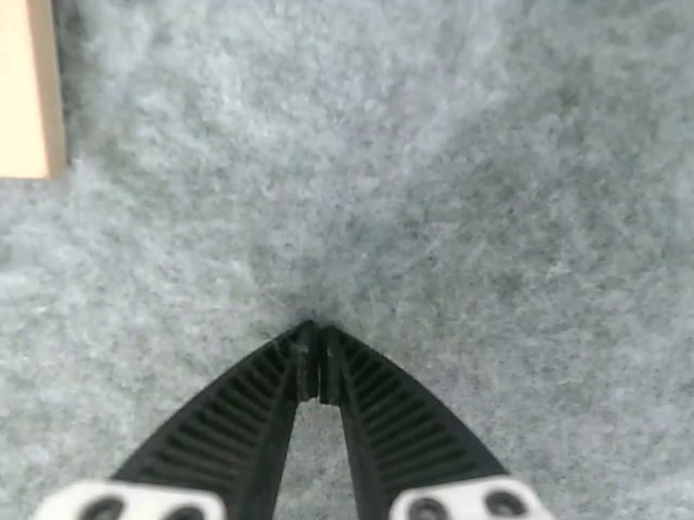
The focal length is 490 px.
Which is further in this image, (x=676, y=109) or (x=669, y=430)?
(x=669, y=430)

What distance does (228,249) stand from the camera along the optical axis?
4.43 inches

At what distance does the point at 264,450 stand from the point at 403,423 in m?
0.026

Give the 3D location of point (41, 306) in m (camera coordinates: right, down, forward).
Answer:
(-0.070, 0.012, 0.115)

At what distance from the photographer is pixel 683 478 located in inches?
5.18

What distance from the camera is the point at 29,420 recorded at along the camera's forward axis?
123 mm

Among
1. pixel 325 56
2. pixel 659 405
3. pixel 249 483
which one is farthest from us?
pixel 659 405

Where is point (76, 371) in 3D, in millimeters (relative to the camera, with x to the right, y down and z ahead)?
(-64, 28, 119)

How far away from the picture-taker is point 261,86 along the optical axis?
10.4 centimetres

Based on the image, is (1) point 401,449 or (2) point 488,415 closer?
(1) point 401,449

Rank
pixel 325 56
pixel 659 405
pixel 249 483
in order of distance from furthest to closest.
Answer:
pixel 659 405, pixel 325 56, pixel 249 483

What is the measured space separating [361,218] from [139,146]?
0.166 feet

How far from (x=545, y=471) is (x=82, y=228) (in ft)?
0.430

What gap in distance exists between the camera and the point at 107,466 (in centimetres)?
12.7

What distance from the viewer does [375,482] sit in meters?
0.081

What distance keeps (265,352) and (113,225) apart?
44mm

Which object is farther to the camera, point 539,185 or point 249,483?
point 539,185

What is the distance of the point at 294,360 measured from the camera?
0.344 ft

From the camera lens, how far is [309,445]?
0.412 ft

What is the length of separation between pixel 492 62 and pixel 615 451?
104 mm

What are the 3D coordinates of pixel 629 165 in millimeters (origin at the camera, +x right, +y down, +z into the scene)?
(63, -20, 108)

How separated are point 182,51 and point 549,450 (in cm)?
13.1

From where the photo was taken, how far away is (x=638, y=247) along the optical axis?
0.372 feet
